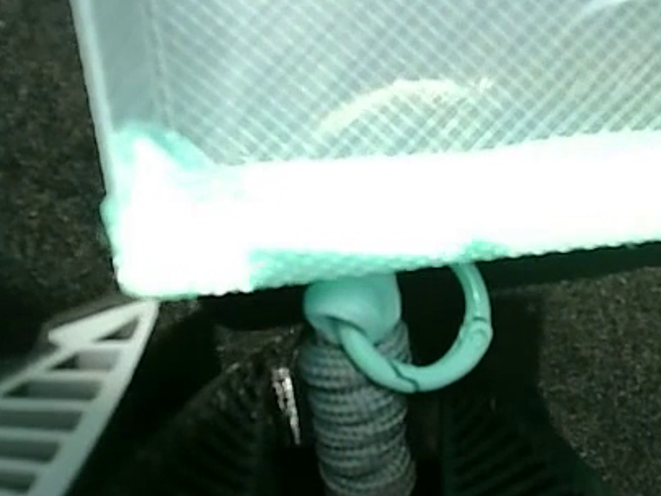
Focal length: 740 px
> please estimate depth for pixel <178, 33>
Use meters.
0.128 meters, roughly.
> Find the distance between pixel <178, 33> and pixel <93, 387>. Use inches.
That's roughly 2.4 inches.
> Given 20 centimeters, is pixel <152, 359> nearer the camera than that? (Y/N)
Y
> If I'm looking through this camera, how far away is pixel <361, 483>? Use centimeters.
13.8 centimeters, roughly.
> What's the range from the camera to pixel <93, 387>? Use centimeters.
Approximately 10.4 centimeters.
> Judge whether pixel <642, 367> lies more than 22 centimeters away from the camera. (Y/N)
N
